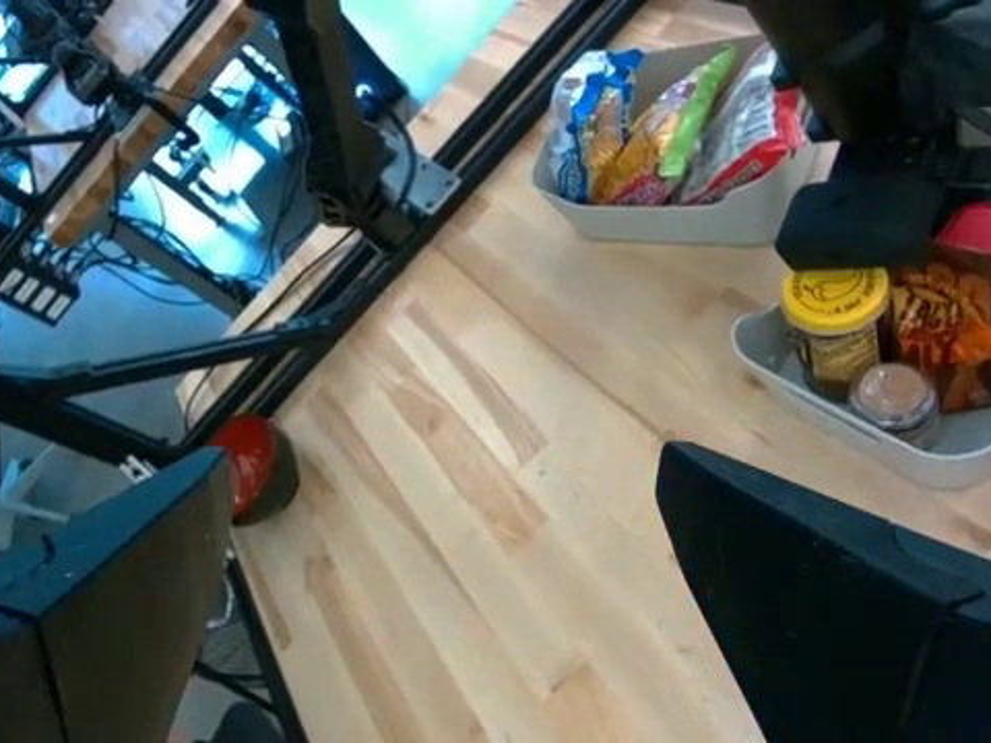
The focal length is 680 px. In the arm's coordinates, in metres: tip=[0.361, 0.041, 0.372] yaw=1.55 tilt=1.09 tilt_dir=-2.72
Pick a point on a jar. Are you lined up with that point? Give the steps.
Jar: at (830, 310)
Going straight down, the gripper lands at: (871, 697)
Gap right in the picture ≈ 0.053 m, ignoring height (the point only appears left of the landing spot because of the viewpoint)
Gap up in the picture ≈ 0.169 m
Picture right, in the arm's axes = (cos(yaw), sin(yaw)) = (cos(1.55), sin(1.55)) = (0.021, 1.000)
Picture up, in the arm's axes = (-sin(yaw), cos(yaw)) = (-1.000, 0.021)
Move = gap right × picture right + gap up × picture up = 0.053 × (0.021, 1.000) + 0.169 × (-1.000, 0.021) = (-0.168, 0.057) m
Target = tip + move = (0.361, 0.041) + (-0.168, 0.057) = (0.193, 0.098) m
Distance to move = √((-0.168)² + 0.057²) = 0.177 m
Lined up (within 0.02 m)? 0.177 ≥ 0.02, so no
